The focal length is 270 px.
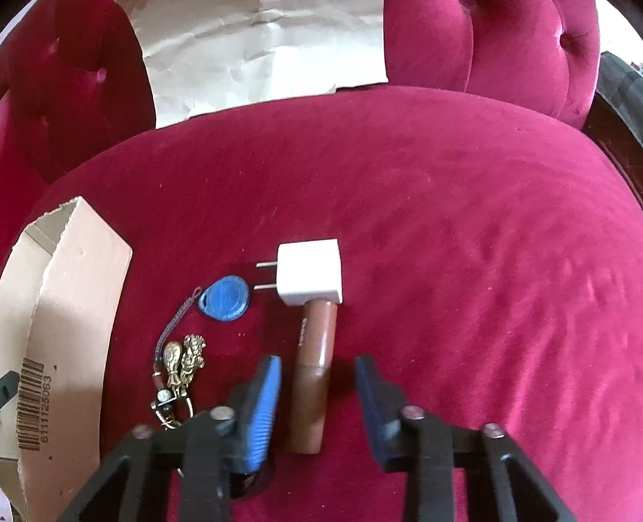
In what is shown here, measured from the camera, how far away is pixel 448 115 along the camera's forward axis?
0.755ft

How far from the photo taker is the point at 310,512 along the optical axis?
0.295 ft

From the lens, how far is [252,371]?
5.14 inches

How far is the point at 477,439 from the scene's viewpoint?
6.0 centimetres

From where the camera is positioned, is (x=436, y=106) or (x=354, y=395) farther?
(x=436, y=106)

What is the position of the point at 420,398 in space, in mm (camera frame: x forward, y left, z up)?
(115, -49, -66)

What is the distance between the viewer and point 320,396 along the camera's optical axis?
111 mm

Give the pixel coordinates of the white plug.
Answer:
(311,272)

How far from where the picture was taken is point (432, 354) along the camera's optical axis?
12.5 centimetres

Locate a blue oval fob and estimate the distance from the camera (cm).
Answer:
(227, 298), 14.8 cm

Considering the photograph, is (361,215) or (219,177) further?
(219,177)

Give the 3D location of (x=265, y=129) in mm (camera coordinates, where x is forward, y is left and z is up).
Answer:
(239, 53, 128)

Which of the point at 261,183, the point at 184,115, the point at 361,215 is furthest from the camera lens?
the point at 184,115

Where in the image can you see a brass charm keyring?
[181, 369]

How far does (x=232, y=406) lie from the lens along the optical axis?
7.7 cm

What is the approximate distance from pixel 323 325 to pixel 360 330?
0.90 inches

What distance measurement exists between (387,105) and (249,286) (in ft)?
0.741

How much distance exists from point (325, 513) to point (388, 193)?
194 mm

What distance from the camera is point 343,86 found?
0.267 m

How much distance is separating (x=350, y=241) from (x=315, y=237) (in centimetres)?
2.1

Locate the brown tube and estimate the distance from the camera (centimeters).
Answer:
[313,373], 11.4 centimeters
